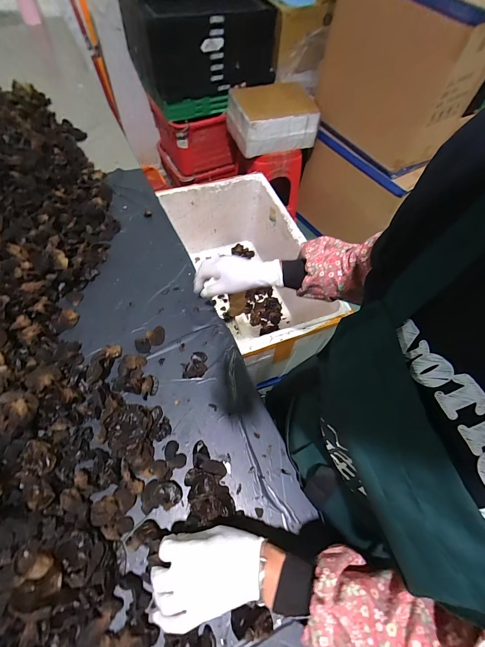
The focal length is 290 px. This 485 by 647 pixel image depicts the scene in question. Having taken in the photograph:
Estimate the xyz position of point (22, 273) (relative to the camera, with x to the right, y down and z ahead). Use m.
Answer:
(-0.407, -0.093, 0.533)

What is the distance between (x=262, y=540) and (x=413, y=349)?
28.8 cm

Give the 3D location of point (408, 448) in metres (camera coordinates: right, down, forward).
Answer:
(0.125, 0.095, 0.218)

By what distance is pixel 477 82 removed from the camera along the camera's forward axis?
1.041 metres

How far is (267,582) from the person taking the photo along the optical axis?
320 mm

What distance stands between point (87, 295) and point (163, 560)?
479 millimetres

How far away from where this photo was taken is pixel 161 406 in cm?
49.7

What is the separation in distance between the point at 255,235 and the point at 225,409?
3.051 feet

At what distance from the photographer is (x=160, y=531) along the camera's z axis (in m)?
0.403

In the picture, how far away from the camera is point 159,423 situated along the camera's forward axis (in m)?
0.481

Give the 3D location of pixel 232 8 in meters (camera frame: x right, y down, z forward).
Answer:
(-0.044, -1.342, 1.230)

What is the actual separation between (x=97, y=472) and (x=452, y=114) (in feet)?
5.254

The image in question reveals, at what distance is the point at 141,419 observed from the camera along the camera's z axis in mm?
452

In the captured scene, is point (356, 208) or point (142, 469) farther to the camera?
point (356, 208)

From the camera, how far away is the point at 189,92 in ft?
4.704

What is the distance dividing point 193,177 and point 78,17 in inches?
33.10

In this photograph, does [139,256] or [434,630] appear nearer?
[434,630]

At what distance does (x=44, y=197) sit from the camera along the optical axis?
0.627 m

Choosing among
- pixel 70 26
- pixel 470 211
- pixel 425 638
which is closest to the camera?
pixel 470 211

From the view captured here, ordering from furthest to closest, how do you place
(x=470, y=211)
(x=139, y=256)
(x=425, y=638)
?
(x=139, y=256) → (x=425, y=638) → (x=470, y=211)

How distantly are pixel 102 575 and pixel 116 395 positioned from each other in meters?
0.239

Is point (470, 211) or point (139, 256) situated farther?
point (139, 256)

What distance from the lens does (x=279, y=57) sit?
137.6 centimetres
